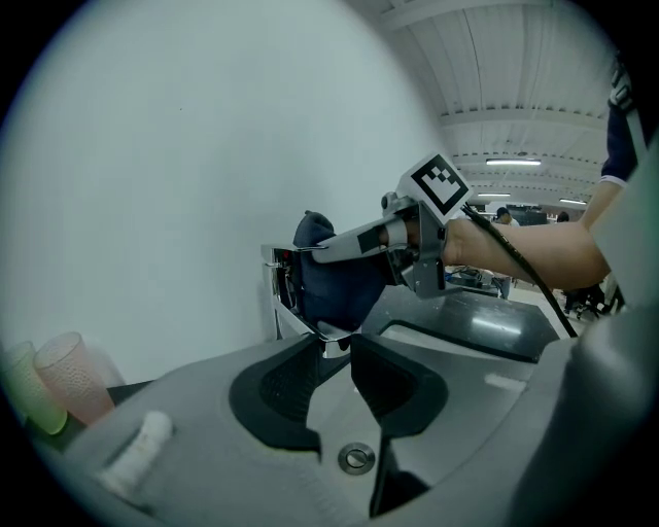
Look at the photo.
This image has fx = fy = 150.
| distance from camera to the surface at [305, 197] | 11 inches |
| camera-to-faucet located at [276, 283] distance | 7 inches |
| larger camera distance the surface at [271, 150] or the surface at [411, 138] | the surface at [411, 138] |
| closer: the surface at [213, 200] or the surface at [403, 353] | the surface at [403, 353] |
